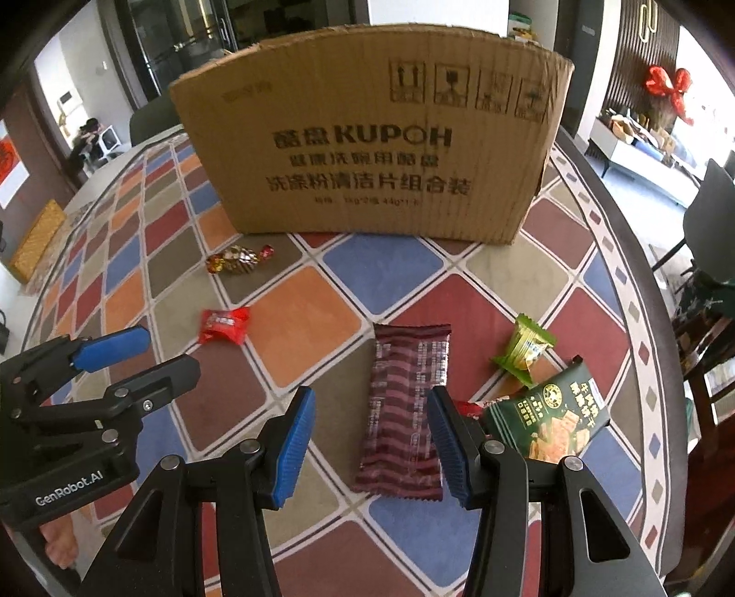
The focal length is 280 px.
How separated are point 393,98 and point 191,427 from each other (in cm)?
22.8

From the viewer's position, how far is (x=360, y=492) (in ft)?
0.43

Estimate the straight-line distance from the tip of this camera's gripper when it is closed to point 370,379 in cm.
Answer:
3.2

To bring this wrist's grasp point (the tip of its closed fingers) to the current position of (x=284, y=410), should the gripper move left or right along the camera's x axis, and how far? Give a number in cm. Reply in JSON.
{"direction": "left", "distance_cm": 5.2}

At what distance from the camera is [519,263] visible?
19.2 cm

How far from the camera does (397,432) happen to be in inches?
5.31

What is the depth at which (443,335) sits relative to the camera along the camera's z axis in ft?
0.50

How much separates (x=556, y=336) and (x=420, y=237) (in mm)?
124

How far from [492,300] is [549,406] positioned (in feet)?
0.28

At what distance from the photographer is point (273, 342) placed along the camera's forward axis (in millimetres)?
177

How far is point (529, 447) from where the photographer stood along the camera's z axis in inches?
4.15

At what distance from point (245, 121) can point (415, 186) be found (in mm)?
112

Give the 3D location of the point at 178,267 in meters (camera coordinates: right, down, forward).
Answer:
(-0.182, -0.047, 0.222)

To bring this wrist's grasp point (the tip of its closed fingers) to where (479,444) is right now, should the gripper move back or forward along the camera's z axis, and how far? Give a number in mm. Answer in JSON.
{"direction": "back", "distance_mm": 51}

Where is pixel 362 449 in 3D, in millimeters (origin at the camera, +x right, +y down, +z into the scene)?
(-5, 72, 142)

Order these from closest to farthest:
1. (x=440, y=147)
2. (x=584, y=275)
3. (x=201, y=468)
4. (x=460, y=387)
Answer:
(x=201, y=468)
(x=440, y=147)
(x=460, y=387)
(x=584, y=275)

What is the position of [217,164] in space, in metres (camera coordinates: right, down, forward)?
(-0.105, -0.105, 0.153)

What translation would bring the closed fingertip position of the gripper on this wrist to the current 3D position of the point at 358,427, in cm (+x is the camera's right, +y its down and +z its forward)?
(-0.8, 2.5, 1.9)

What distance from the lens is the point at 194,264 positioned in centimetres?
22.1

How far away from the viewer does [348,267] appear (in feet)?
0.66

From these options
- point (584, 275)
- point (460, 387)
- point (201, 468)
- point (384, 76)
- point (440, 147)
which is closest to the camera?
point (201, 468)

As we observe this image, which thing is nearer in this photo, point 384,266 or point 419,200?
point 419,200

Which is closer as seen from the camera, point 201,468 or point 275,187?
point 201,468

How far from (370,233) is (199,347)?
0.16 m

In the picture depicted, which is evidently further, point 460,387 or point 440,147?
point 460,387

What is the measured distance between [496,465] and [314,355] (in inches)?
4.99

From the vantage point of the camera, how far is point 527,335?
152 mm
